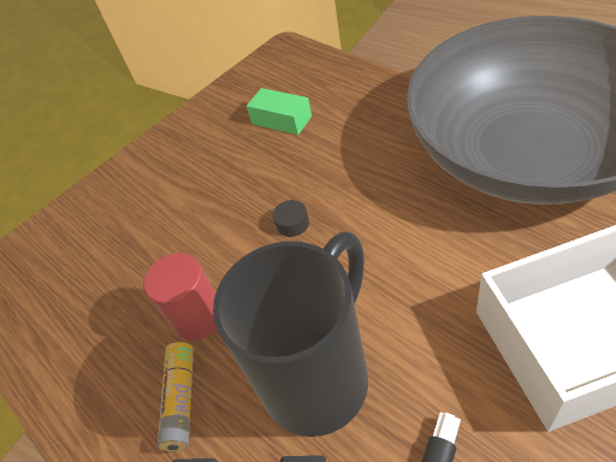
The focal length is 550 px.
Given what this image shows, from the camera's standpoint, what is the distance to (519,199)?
36.4cm

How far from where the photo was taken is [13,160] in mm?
2047

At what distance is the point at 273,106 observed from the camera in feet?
1.618

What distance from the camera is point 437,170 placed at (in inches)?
17.40

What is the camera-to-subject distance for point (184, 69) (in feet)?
6.432

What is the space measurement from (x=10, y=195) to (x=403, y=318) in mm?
1926

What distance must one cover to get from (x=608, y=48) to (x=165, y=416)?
1.405ft

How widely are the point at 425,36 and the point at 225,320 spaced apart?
16.03 inches

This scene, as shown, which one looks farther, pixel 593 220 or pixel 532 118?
pixel 532 118

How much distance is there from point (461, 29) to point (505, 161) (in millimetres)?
198

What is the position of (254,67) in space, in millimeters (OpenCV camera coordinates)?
(-56, -171, 574)

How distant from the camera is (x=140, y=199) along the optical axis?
479mm

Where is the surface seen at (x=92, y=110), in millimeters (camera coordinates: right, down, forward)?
(-857, -480, 2166)

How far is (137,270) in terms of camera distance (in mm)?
429

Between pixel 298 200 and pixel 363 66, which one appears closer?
pixel 298 200

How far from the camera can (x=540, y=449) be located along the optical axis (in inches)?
11.88

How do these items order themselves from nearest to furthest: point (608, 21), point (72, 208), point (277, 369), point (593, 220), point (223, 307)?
point (277, 369)
point (223, 307)
point (593, 220)
point (72, 208)
point (608, 21)

